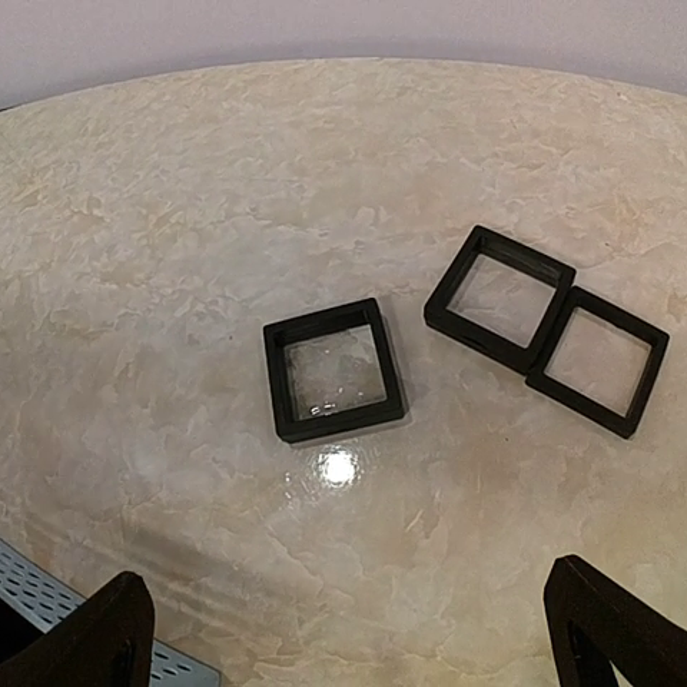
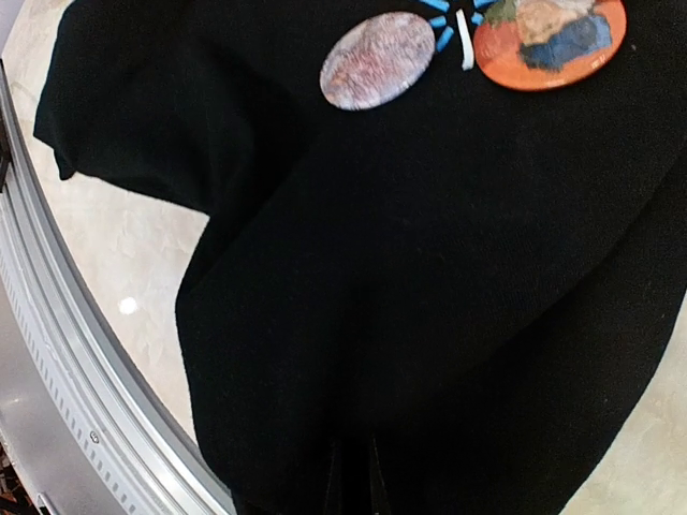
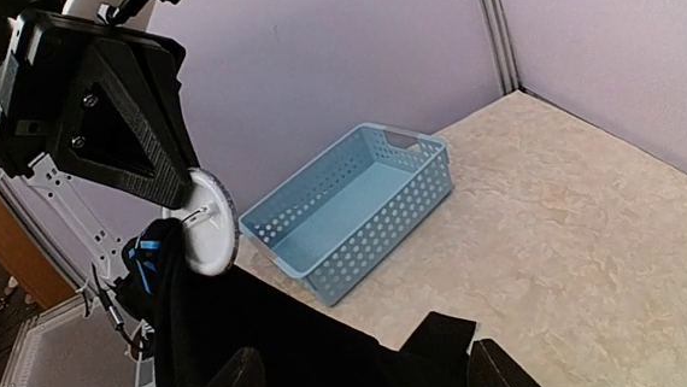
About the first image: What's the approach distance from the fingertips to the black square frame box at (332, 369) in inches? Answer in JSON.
{"value_in": 7.5}
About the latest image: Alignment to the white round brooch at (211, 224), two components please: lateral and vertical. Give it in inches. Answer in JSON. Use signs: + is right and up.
{"right_in": -2.2, "up_in": 0.1}
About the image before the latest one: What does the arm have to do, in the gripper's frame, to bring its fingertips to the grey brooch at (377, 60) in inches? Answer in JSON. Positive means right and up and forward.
{"right_in": 0.4, "up_in": 4.0, "forward_in": 2.6}
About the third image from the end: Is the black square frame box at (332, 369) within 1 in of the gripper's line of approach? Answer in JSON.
{"value": false}
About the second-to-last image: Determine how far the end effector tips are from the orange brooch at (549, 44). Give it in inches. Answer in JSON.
{"value_in": 4.8}
